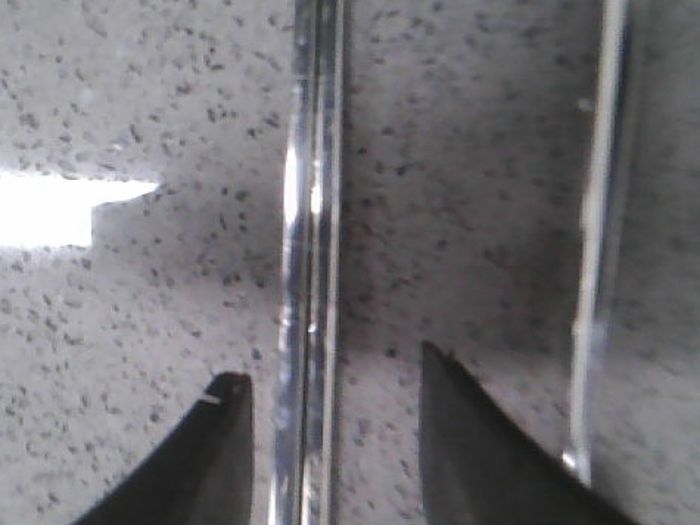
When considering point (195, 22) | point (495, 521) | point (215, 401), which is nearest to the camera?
point (495, 521)

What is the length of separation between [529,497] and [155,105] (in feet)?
0.343

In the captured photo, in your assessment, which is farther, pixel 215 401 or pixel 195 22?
pixel 195 22

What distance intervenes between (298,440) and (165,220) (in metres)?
0.059

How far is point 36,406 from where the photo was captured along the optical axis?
16.2cm

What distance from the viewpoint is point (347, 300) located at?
16.0 cm

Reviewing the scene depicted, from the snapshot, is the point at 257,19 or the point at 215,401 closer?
the point at 215,401

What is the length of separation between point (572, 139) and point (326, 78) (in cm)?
5.3

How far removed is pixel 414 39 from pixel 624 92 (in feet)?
0.147

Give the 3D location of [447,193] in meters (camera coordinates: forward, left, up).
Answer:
(0.155, -0.021, 0.015)

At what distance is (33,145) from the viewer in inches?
5.70

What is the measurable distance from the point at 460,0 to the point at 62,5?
7.8 centimetres

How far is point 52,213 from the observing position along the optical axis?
5.87 inches

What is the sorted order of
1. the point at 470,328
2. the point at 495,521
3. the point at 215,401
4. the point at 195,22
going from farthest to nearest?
the point at 470,328
the point at 195,22
the point at 215,401
the point at 495,521

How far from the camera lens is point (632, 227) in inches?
6.32

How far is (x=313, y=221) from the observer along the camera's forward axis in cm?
15.4

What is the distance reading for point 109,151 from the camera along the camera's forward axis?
0.146 m

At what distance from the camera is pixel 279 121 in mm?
147

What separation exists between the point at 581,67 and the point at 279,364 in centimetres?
9.0

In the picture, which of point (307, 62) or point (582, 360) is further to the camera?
point (582, 360)

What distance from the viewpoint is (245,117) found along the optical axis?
0.147 m

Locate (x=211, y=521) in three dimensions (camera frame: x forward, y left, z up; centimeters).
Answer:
(8.3, 1.6, -2.9)

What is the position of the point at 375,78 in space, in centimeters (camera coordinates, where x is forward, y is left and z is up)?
(14.7, -0.5, 3.7)
